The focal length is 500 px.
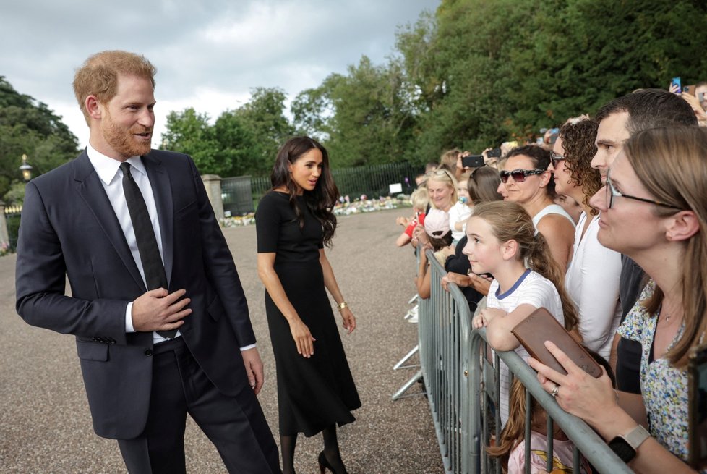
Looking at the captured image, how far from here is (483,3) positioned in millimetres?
31375

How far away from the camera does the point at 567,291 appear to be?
7.82 feet

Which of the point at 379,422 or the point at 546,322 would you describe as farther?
the point at 379,422

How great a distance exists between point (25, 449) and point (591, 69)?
75.6 ft

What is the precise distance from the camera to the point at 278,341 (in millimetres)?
3223

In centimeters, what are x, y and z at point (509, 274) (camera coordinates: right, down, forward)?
(73, 18, 236)

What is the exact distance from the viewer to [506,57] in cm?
2786

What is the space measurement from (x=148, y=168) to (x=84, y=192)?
0.98 feet

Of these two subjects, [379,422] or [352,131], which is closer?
[379,422]

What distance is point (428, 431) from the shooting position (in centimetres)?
380

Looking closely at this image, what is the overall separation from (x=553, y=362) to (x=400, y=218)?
454 centimetres

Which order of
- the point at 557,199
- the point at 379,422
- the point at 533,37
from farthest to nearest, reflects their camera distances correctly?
the point at 533,37 > the point at 379,422 > the point at 557,199

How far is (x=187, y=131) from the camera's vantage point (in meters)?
39.7

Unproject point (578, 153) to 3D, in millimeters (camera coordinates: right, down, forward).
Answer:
(1188, -442, 2650)

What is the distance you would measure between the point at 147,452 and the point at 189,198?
1.11 m

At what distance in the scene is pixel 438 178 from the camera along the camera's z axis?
496cm

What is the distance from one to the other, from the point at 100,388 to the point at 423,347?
284cm

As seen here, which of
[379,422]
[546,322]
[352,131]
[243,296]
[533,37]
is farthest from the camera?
[352,131]

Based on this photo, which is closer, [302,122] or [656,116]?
[656,116]

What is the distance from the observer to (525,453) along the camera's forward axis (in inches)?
59.6

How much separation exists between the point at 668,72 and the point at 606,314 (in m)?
20.2

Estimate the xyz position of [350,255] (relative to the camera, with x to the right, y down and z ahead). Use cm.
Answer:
(-6, 44, 1230)

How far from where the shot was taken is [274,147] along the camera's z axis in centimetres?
5141
